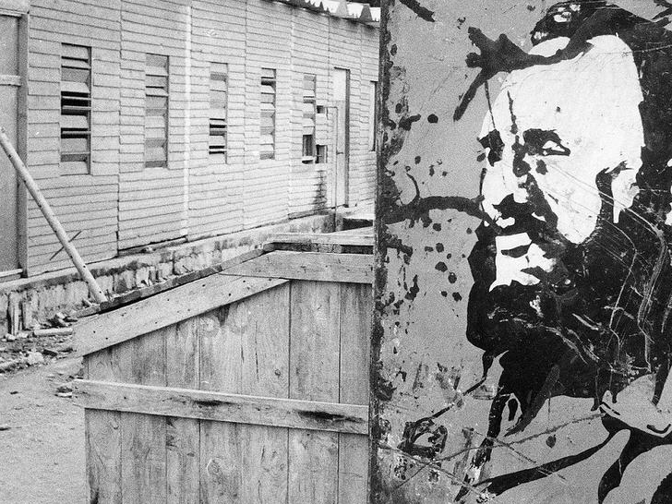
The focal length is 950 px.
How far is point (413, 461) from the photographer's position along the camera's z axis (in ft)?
12.0

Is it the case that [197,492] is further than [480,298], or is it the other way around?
[197,492]

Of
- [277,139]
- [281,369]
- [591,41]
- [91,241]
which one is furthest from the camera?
[277,139]

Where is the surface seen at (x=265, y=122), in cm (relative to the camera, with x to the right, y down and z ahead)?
(-124, -231, 1700)

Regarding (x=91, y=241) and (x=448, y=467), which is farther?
(x=91, y=241)

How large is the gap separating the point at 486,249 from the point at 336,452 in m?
1.35

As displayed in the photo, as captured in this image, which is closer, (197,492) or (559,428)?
(559,428)

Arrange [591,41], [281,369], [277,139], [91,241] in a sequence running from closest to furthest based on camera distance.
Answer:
1. [591,41]
2. [281,369]
3. [91,241]
4. [277,139]

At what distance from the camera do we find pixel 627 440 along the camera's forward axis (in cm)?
321

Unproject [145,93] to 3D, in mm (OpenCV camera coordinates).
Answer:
(-2665, -2241, 13634)

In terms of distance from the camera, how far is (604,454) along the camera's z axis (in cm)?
325

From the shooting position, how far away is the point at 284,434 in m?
4.37

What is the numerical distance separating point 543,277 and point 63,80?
9.79 m

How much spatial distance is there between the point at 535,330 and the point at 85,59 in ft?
33.3

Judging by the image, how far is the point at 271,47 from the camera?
16709mm

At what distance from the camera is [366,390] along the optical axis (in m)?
4.19

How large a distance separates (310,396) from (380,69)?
153 centimetres

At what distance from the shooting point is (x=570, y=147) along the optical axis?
129 inches

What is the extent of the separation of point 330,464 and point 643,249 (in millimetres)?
1834

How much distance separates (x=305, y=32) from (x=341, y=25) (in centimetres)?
171

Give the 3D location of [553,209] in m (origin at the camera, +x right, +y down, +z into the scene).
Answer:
(0.77, -0.15, 3.31)

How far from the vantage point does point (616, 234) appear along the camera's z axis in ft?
10.5

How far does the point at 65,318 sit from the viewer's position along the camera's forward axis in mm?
11385
